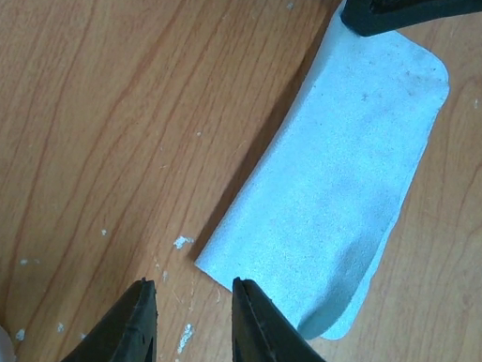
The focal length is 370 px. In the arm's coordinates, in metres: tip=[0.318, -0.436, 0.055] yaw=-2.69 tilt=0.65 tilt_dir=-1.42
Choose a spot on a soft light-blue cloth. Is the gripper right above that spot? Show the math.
Soft light-blue cloth: at (306, 229)
Going straight down, the gripper lands at: (169, 283)
Gap right in the image ~ 0.055 m
Gap up in the image ~ 0.020 m
Image right, in the arm's axes = (cos(yaw), sin(yaw)) = (cos(-2.69), sin(-2.69)) = (-0.900, -0.436)
Image up, in the arm's axes = (-sin(yaw), cos(yaw)) = (0.436, -0.900)
Move = gap right * image right + gap up * image up = 0.055 * (-0.900, -0.436) + 0.020 * (0.436, -0.900) = (-0.041, -0.042) m
New position = tip + move = (0.318, -0.436) + (-0.041, -0.042) = (0.277, -0.478) m
Distance to move = sqrt((-0.041)**2 + (-0.042)**2) = 0.059 m
Lined up (within 0.02 m)? 0.059 >= 0.02, so no
